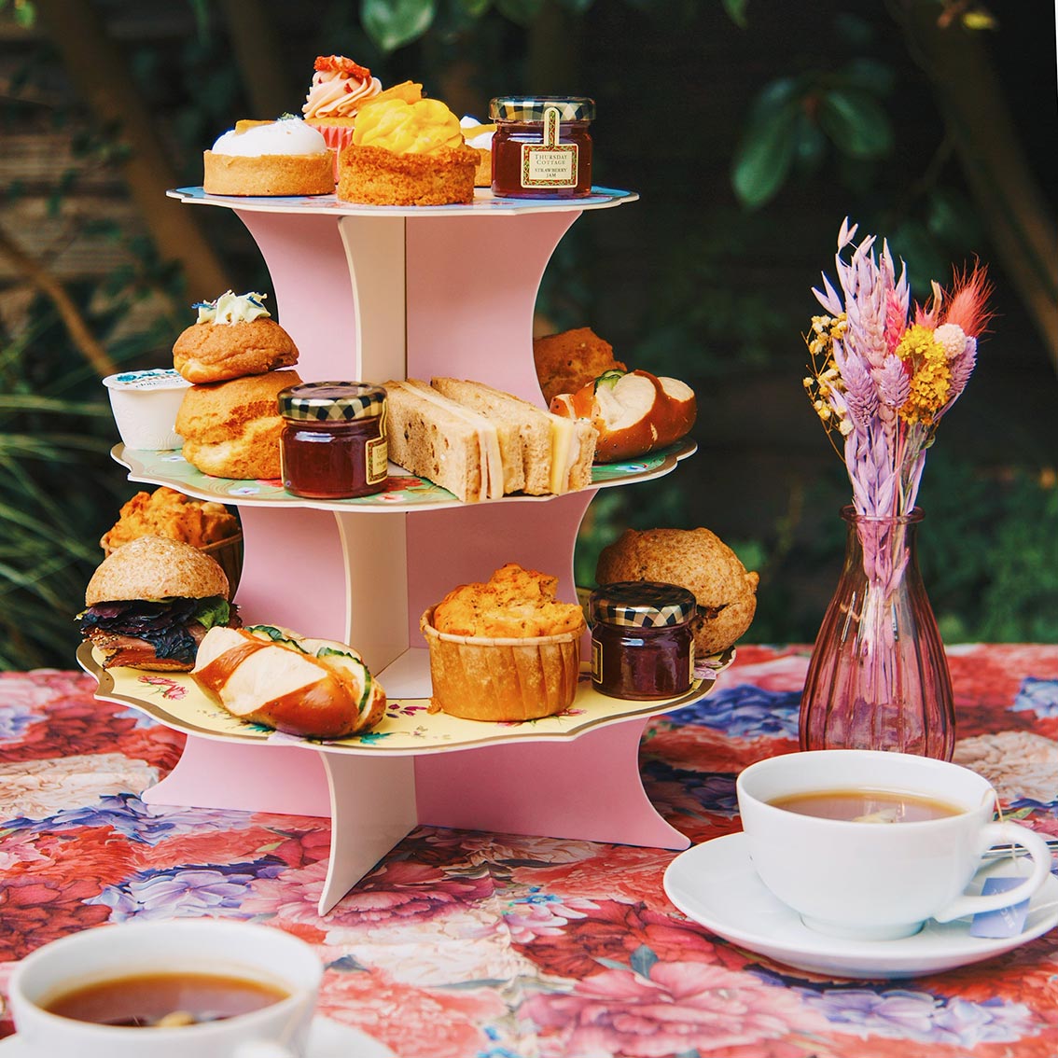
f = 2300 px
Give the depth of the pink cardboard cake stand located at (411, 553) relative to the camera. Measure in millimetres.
1091 mm

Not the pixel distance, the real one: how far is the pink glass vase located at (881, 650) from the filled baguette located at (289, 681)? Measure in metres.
0.263 m

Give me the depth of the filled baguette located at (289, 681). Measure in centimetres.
95.2 cm

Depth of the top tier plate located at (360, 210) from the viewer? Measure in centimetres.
97.0 cm

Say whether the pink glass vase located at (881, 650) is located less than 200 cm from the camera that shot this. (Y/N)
Y

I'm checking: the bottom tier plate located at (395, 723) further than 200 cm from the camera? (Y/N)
N

